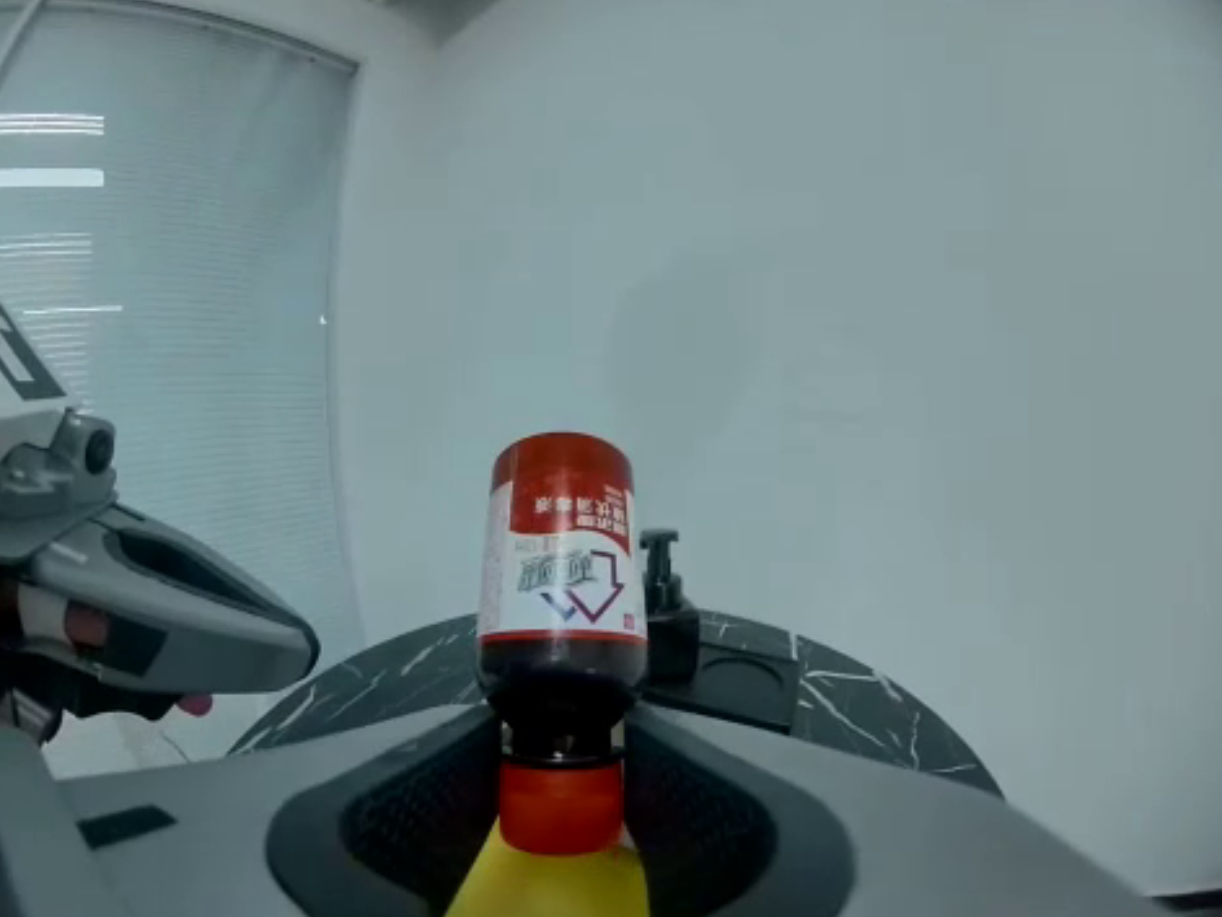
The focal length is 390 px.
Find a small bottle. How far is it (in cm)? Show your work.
Pixel: (563, 615)
Endpoints: (480, 643), (645, 643)
Size in the image = 645 - 480 = 165 px
True size ≈ 4.5 cm
Distance = focal length · true size / size in the image = 390 · 4.5 / 165 = 10.6 cm
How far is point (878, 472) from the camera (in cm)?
53.4
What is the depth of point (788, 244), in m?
0.539
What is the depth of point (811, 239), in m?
0.515
